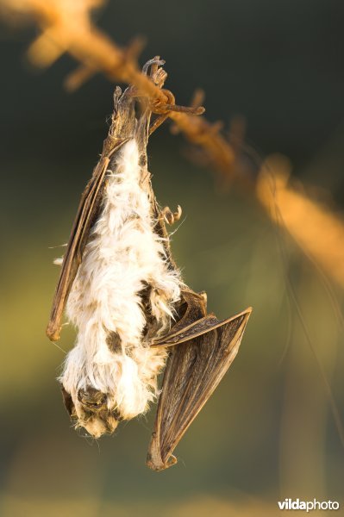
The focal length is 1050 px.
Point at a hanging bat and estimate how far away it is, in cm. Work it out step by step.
Pixel: (133, 299)
Opposite edges: (115, 89), (153, 468)
Size in pixels = √((153 - 115)² + (468 - 89)²) = 381 px
True size ≈ 7.4 cm
Distance from the camera = focal length · true size / size in pixels = 1050 · 7.4 / 381 = 20.4 cm
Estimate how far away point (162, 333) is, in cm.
21.0
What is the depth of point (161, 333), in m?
0.210
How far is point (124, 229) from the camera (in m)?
0.202
